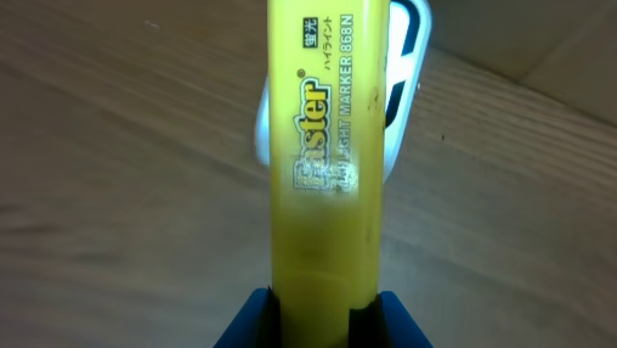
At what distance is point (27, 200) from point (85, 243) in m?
0.054

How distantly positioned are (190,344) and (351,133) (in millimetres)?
241

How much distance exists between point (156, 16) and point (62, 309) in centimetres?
23.0

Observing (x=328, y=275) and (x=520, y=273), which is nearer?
(x=328, y=275)

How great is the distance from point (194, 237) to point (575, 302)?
27.7cm

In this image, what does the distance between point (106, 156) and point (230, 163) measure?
0.091m

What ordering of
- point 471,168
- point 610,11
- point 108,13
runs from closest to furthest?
1. point 610,11
2. point 471,168
3. point 108,13

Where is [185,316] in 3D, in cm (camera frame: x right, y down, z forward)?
(-8.3, 9.6, 27.1)

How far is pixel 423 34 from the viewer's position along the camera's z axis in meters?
0.227

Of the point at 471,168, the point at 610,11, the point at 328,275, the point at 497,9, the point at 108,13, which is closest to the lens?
the point at 328,275

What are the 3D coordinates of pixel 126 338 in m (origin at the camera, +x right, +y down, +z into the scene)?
(-0.120, 0.109, 0.268)

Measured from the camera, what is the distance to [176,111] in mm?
307

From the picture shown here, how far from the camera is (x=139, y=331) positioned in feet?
0.882

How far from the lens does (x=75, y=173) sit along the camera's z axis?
295 millimetres

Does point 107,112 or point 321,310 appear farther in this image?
point 107,112

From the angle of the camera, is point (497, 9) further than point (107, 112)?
No

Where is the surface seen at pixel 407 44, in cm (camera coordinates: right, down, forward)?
(5.8, -7.6, 22.8)

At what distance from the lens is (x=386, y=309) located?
79mm

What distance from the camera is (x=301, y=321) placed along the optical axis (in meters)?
0.085

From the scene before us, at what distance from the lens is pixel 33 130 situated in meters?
0.302

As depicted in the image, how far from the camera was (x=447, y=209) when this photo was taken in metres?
0.289

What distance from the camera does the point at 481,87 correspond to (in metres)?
0.314

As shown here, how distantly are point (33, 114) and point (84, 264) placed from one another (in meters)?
0.122
